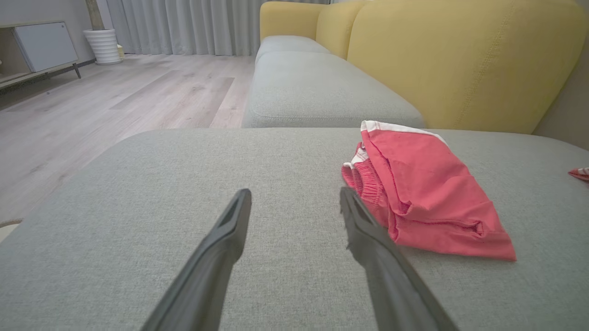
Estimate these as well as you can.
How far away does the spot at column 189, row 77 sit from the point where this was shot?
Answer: 2247 millimeters
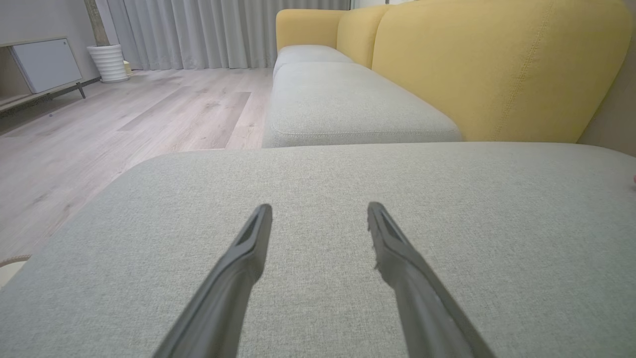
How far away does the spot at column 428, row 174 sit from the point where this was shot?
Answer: 359 millimeters
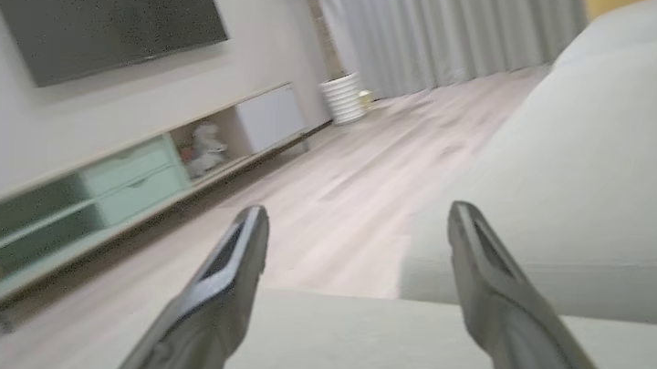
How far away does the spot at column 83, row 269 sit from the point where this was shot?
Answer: 2309 millimeters
